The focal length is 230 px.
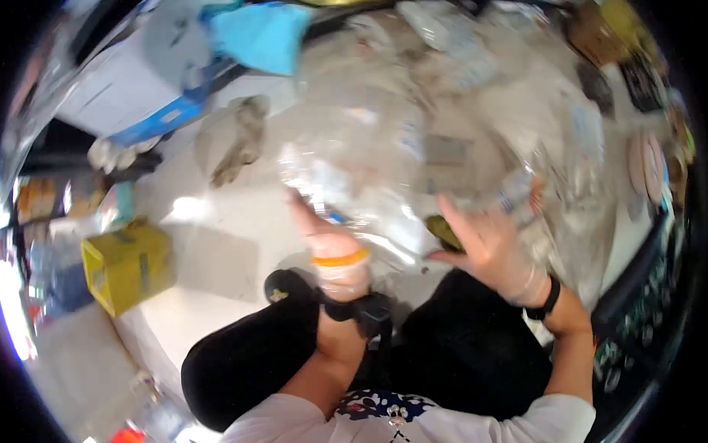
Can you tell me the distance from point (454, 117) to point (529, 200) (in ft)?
0.885

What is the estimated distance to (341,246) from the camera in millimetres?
233

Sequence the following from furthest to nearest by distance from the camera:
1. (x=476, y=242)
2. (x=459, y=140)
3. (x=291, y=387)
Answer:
(x=459, y=140) > (x=291, y=387) > (x=476, y=242)

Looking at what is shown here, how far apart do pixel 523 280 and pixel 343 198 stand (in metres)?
0.236

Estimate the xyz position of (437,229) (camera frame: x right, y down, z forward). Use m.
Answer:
(0.096, 0.009, 0.257)

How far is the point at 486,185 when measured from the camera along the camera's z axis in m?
0.463

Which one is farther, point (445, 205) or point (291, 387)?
point (291, 387)

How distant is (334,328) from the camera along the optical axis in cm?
27.9

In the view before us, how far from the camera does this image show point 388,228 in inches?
8.93

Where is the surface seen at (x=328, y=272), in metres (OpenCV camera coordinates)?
(-0.027, 0.055, 0.246)

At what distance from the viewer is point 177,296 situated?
0.608 meters

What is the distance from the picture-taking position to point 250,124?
54.5 centimetres

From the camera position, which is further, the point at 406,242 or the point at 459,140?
the point at 459,140

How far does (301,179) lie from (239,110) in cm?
49.1

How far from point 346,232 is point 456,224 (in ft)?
0.354

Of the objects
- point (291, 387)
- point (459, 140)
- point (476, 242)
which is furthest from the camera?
point (459, 140)

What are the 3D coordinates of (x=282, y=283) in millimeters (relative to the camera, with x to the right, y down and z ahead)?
(-169, 148, 524)

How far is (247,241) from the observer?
590mm

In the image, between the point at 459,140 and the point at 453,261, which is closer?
the point at 453,261

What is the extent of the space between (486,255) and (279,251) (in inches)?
20.45

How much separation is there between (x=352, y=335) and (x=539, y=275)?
0.259 meters

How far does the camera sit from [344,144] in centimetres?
23.2

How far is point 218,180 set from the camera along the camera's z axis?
0.568 meters
